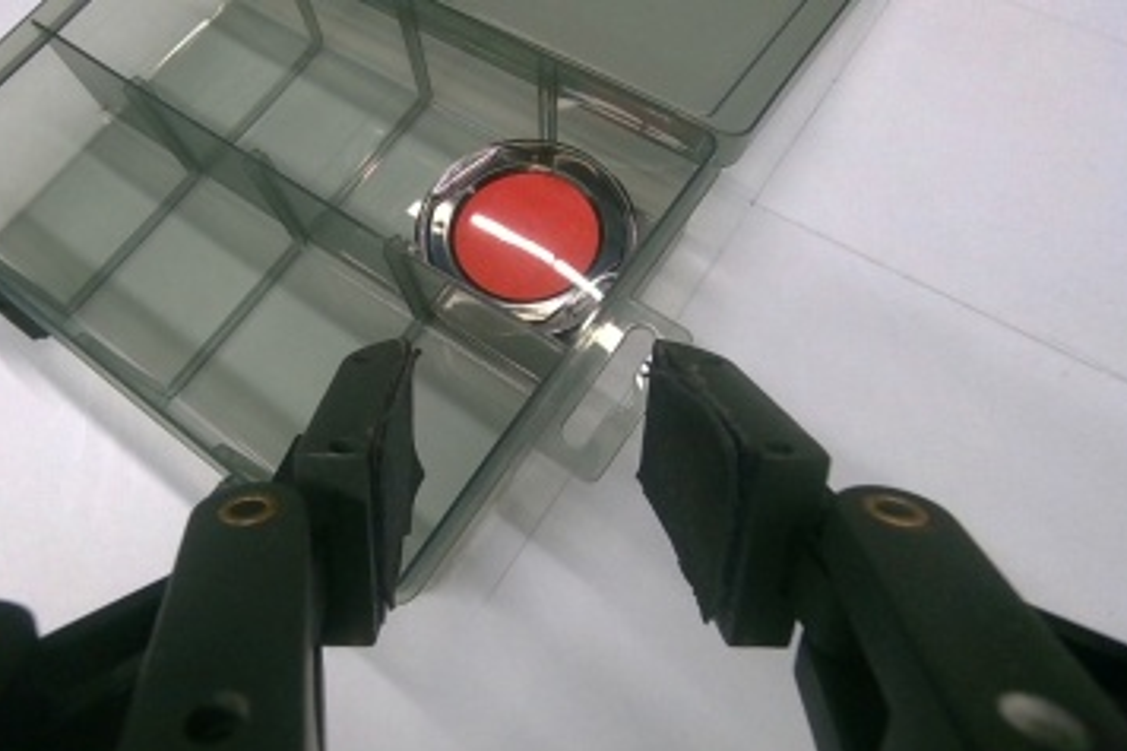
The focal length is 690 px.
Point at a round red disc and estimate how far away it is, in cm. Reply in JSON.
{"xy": [527, 226], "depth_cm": 19.1}
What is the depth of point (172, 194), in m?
0.22
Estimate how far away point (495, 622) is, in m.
0.17
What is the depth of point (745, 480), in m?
0.08
